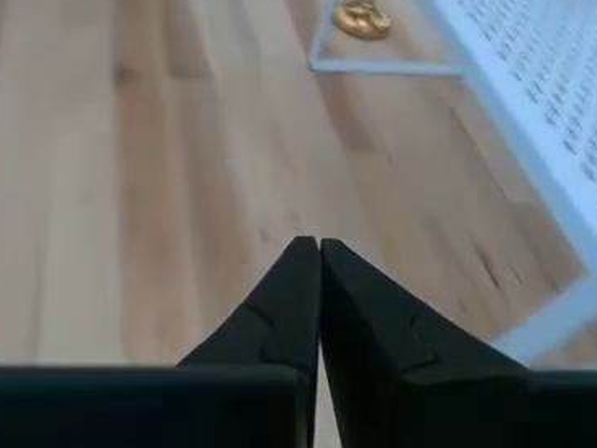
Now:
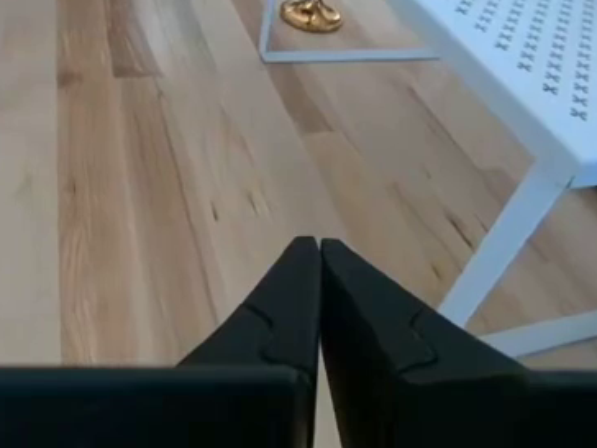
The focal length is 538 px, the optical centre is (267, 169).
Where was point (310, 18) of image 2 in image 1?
[360, 24]
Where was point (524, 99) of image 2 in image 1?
[586, 213]
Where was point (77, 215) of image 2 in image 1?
[136, 228]
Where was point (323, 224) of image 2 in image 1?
[362, 252]
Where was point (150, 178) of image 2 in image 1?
[203, 192]
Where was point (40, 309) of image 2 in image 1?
[105, 322]
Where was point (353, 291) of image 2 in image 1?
on the gripper
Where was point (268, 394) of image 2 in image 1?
on the gripper
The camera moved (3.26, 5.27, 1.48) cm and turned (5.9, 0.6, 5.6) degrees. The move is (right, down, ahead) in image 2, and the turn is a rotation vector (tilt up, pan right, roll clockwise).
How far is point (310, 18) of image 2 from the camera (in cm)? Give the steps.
Match in image 1: (360, 24)
Lens distortion: small
Corrected for the turn = (360, 24) rotated by (-5.9, -0.6, -5.6) degrees = (341, 74)
Parallax in y = 74 - 18 = 56 px
Pixels from centre = 74 - 169 = -95 px
Depth = (focal length * move down - pixels from centre * move ahead) / parallax = (538 * 5.27 - (-95) * 1.48) / 56 = (2835.26 - (-140.6)) / 56 = 2975.86 / 56 = 53.1 cm
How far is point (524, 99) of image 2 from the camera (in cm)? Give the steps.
Match in image 1: (586, 213)
Lens distortion: small
Corrected for the turn = (586, 213) rotated by (-5.9, -0.6, -5.6) degrees = (587, 237)
Parallax in y = 237 - 99 = 138 px
Pixels from centre = 237 - 169 = 68 px
Depth = (focal length * move down - pixels from centre * move ahead) / parallax = (538 * 5.27 - 68 * 1.48) / 138 = (2835.26 - 100.64) / 138 = 2734.62 / 138 = 19.8 cm
